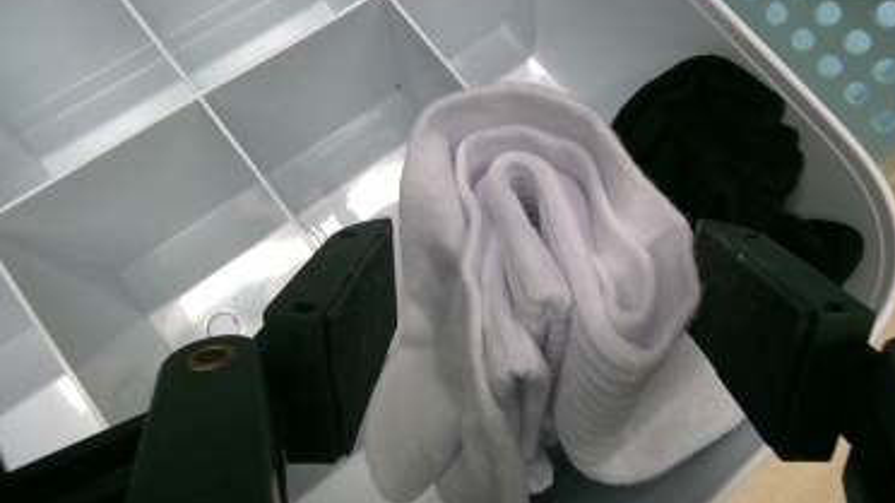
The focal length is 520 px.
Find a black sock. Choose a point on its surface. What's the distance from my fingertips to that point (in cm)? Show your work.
Where the fingertips would meet: pixel (556, 267), depth ≈ 11.2 cm
Black sock: pixel (722, 138), depth ≈ 13.8 cm
Ahead = object depth − fingertip depth = 13.8 − 11.2 = 2.6 cm
Right of the fingertips ≈ 4.7 cm
Down from the fingertips ≈ -3.4 cm
Distance = √(ahead² + right² + down²) = √(2.6² + 4.7² + (-3.4)²) = 6.4 cm
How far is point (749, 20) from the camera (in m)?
0.223
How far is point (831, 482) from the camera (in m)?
0.189
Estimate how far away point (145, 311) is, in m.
0.178
